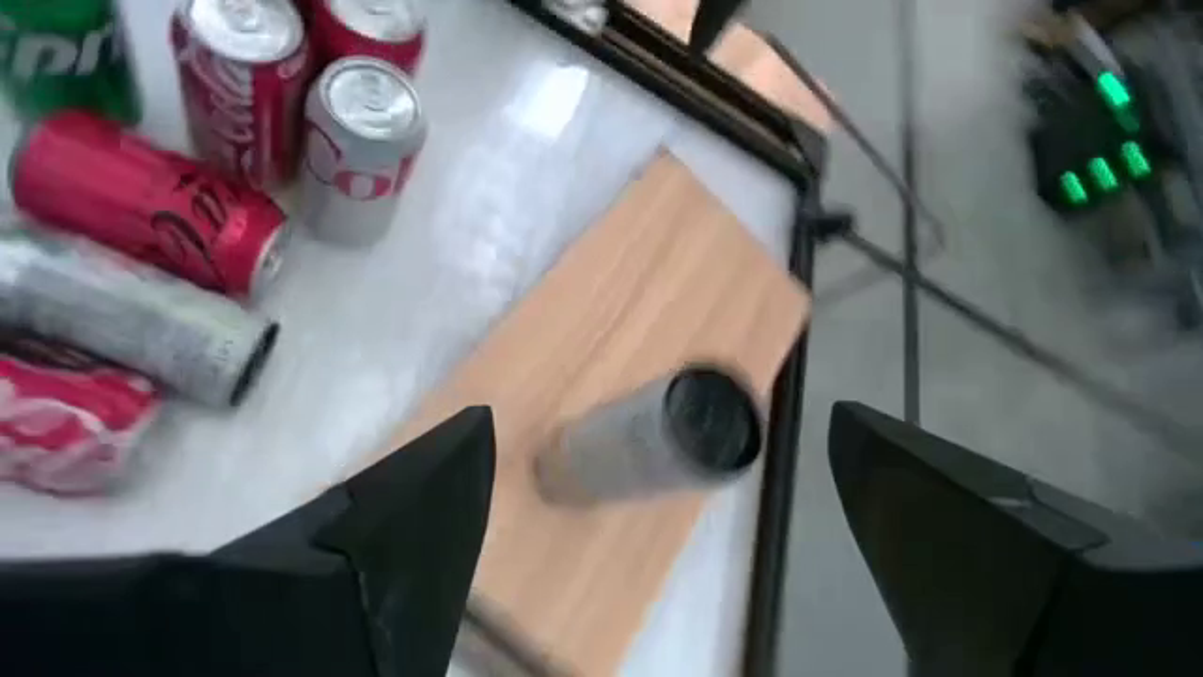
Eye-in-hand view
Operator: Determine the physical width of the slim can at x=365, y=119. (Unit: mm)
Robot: ~64 mm.
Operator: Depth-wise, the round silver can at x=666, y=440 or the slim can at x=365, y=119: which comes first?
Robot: The round silver can.
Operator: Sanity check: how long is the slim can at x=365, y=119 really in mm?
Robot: ~121 mm.
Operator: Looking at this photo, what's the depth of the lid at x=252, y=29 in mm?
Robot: ~321 mm.
